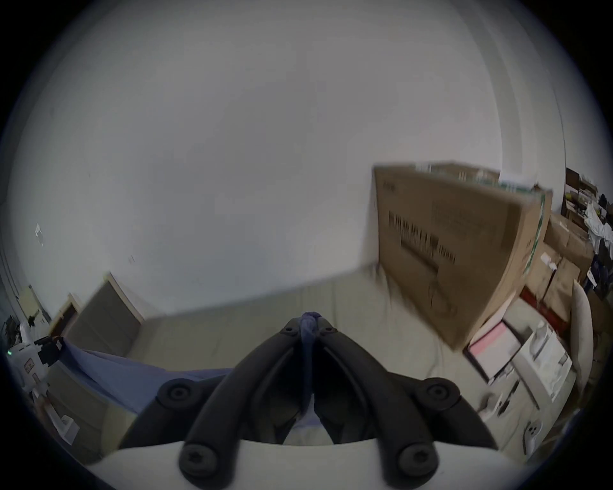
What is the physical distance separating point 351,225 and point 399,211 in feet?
0.758

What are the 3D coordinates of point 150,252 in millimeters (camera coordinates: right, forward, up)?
(-740, 653, -36)

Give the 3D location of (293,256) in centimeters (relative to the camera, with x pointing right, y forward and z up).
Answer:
(-5.7, 80.0, -4.7)

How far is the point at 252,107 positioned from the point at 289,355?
2.363 feet

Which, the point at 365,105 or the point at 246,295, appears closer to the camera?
the point at 365,105

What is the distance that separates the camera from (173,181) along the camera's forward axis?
1.840 feet

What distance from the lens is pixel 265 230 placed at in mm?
724

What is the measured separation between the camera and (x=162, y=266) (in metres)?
0.697

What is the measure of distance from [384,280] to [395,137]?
0.634 metres

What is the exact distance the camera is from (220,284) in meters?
0.793

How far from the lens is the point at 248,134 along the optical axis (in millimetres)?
553

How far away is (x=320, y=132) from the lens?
0.593 metres

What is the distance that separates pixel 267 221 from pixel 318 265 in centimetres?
31.3

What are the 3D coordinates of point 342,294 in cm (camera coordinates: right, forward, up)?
(15.2, 74.1, -20.8)

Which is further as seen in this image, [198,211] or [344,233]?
[344,233]

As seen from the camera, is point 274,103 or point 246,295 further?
point 246,295

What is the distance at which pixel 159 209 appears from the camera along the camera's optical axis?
59.0cm

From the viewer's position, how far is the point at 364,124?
23.53 inches

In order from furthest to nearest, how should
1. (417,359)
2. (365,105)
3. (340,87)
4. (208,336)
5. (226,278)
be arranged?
(226,278) → (208,336) → (365,105) → (340,87) → (417,359)

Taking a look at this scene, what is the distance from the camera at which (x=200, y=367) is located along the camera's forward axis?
0.506 meters

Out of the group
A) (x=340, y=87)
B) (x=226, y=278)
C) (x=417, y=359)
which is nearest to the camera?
(x=417, y=359)

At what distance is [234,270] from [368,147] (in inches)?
30.81

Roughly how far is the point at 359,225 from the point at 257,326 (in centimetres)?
62.0
